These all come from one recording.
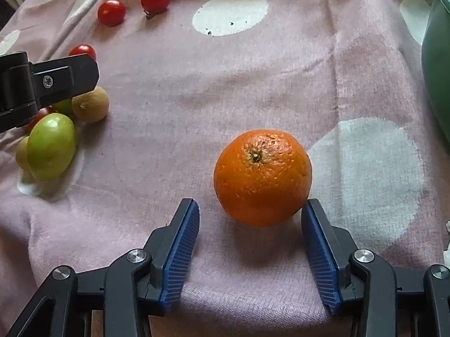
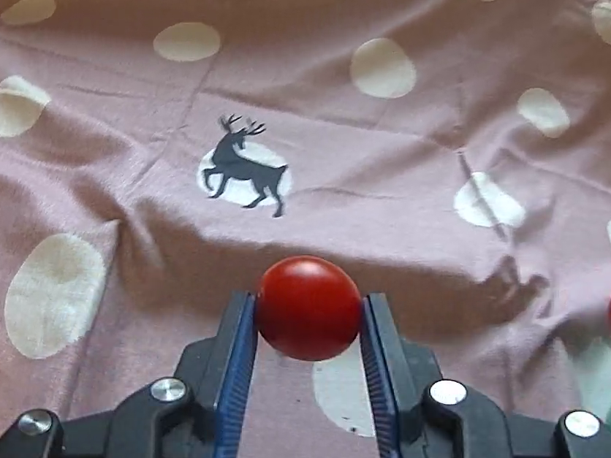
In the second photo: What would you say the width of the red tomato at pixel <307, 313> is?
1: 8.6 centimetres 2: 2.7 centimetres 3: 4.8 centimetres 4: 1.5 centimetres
2: 2.7 centimetres
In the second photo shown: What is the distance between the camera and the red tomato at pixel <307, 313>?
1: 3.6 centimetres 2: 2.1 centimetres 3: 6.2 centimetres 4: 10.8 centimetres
4: 10.8 centimetres
